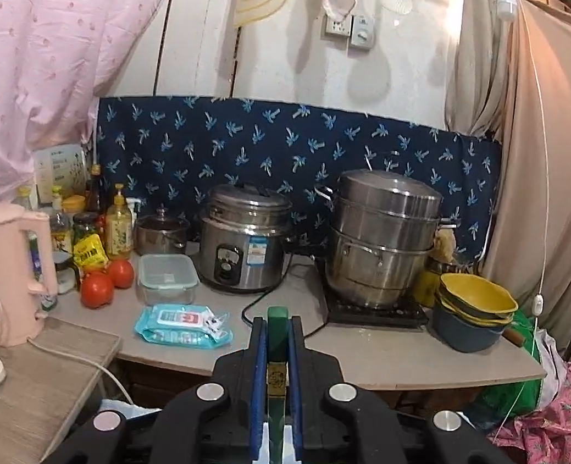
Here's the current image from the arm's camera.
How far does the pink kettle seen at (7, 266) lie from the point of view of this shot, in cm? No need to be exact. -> 44 centimetres
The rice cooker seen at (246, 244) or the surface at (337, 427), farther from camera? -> The rice cooker seen at (246, 244)
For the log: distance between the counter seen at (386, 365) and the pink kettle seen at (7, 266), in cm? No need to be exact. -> 78 centimetres
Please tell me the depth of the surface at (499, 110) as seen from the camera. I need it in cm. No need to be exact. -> 100 centimetres
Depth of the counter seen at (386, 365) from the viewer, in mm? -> 678 millimetres
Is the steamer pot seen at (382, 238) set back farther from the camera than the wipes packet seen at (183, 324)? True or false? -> True
